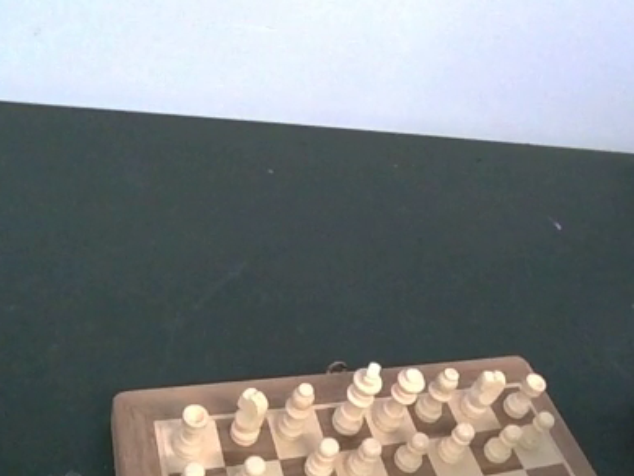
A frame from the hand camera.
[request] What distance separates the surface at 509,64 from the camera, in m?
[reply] ~0.724 m.
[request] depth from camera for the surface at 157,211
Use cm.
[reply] ~51.2 cm.
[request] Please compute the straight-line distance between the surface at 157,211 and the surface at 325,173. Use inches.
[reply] ~6.9 in.
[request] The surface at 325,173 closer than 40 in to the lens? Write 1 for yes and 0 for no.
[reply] 1
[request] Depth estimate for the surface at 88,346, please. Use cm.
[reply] ~39.7 cm.
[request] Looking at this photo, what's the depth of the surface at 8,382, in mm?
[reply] ~363 mm.
